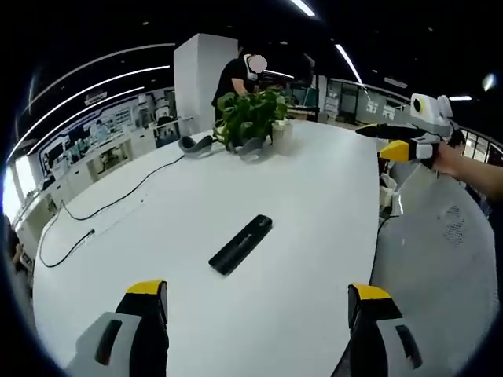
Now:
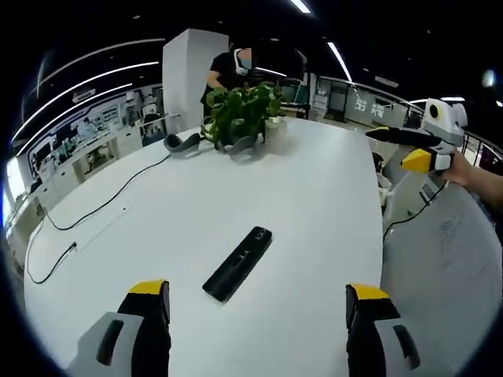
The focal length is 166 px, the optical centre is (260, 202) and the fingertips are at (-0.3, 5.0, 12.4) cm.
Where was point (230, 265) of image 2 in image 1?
[234, 244]
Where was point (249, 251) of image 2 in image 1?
[252, 234]
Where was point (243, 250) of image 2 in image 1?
[246, 234]
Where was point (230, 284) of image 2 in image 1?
[233, 260]
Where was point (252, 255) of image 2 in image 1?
[254, 238]
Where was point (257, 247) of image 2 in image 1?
[259, 231]
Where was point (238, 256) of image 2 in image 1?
[242, 238]
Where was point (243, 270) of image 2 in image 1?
[245, 249]
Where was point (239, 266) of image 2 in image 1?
[241, 246]
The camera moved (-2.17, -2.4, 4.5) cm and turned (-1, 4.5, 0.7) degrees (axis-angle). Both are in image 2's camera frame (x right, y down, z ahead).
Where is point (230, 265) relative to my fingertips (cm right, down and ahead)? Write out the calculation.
In image 1: (234, 244)
Lens distortion: too large to triangulate
Depth by eye ~ 23.6 cm
Right of the camera ~ -4.5 cm
Down from the camera ~ 9.4 cm
From the fingertips = (right, down, depth) - fingertips = (-4.5, 9.4, 23.6) - (-0.3, 5.0, 12.4) = (-4.2, 4.4, 11.2) cm
Between the fingers? no
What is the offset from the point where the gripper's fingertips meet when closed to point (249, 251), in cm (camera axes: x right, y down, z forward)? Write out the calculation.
In image 1: (252, 234)
Lens distortion: small
Corrected for the turn = (252, 234) rotated by (1, -4.5, -0.7) degrees = (239, 231)
Parallax in y = 231 - 251 = -20 px
Pixels from centre = 231 - 202 = 29 px
Depth = (focal length * move down - pixels from centre * move ahead) / parallax = (166 * (-2.4) - 29 * 4.5) / (-20) = (-398.4 - 130.5) / (-20) = -528.9 / (-20) = 26.4 cm
Right of the camera ~ -1.7 cm
Down from the camera ~ 8.0 cm
From the fingertips = (right, down, depth) - fingertips = (-1.7, 8.0, 26.4) - (-0.3, 5.0, 12.4) = (-1.4, 3.0, 14.0) cm
Between the fingers? no
